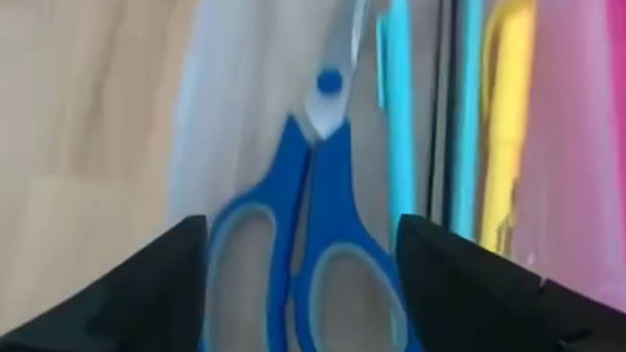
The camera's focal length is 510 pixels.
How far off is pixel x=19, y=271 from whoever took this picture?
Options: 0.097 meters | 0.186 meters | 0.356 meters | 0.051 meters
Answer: 0.186 meters
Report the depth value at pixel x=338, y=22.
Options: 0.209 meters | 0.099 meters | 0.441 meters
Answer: 0.209 meters
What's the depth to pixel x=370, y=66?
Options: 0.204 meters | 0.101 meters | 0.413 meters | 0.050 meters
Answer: 0.204 meters
